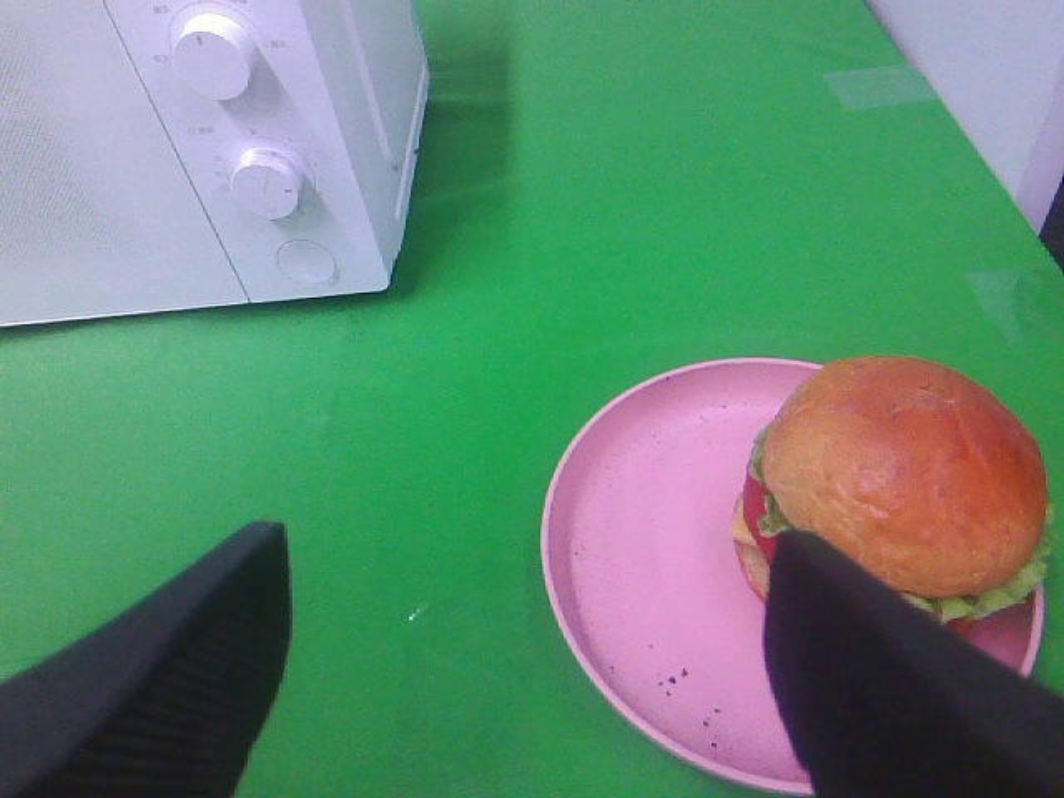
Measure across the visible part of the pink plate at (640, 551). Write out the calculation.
Physical size ~ 18.8 cm
Edge pixels: (675, 753), (681, 369)
Size in the image = sqrt((681 - 675)**2 + (753 - 369)**2) = 384 px
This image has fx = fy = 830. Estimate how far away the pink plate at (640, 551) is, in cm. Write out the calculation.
Distance = focal length * physical size / size in the image = 830 * 18.8 / 384 = 40.6 cm
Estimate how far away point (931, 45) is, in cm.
64.5
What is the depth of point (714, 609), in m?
0.381
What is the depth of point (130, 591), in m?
0.423
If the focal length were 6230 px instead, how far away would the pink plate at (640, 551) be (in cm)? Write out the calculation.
Distance = focal length * physical size / size in the image = 6230 * 18.8 / 384 = 305.0 cm
